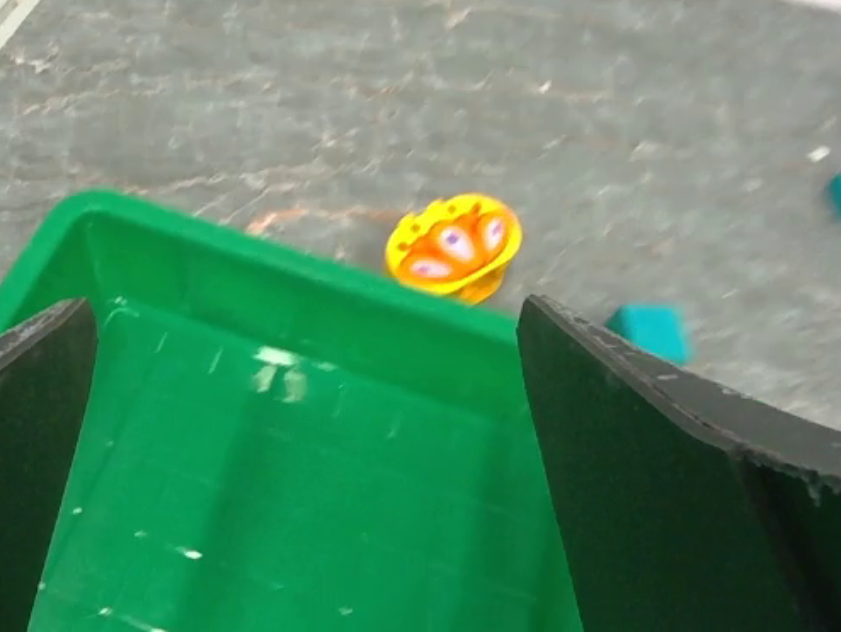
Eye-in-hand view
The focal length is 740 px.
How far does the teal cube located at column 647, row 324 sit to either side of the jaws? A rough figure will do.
right: 142 mm
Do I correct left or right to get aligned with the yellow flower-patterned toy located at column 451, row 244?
right
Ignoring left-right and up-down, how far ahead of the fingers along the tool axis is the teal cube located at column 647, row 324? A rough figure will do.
84 mm
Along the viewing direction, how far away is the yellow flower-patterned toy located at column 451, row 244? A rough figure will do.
320 mm
